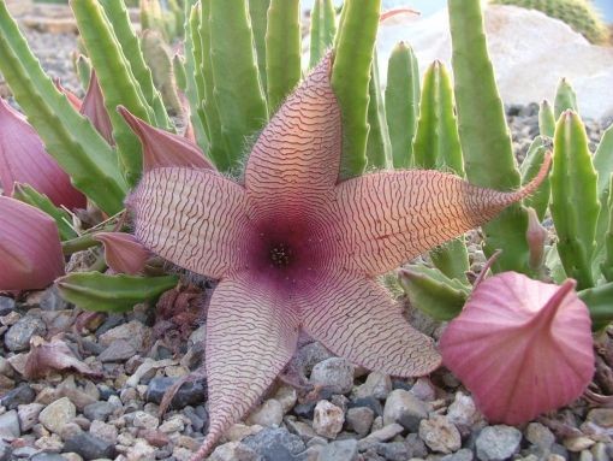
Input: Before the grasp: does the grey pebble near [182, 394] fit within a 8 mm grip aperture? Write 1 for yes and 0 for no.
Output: 0
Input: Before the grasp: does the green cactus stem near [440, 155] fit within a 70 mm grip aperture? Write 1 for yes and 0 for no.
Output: 1
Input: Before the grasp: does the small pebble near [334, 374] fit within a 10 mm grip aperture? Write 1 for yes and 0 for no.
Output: 0
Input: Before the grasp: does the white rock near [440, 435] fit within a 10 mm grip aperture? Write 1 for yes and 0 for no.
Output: 0
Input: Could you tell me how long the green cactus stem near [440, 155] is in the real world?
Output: 154 mm
